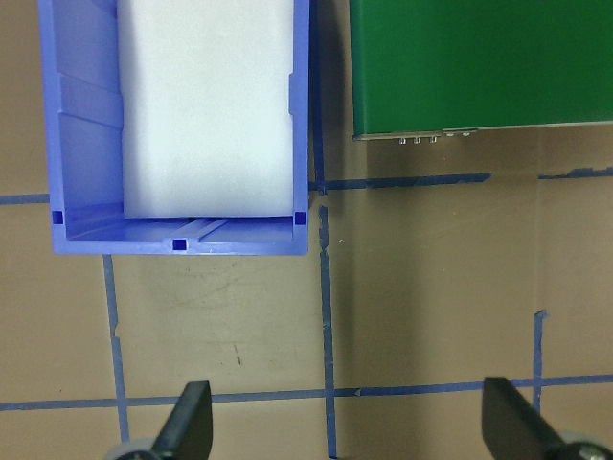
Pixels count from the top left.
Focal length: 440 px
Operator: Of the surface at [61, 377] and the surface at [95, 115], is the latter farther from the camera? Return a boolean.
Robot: False
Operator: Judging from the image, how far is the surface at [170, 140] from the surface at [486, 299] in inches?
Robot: 15.0 in
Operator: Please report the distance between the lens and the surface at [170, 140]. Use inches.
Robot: 17.6 in
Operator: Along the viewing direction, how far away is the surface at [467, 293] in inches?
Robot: 19.6 in
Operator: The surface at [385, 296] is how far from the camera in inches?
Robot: 19.7 in
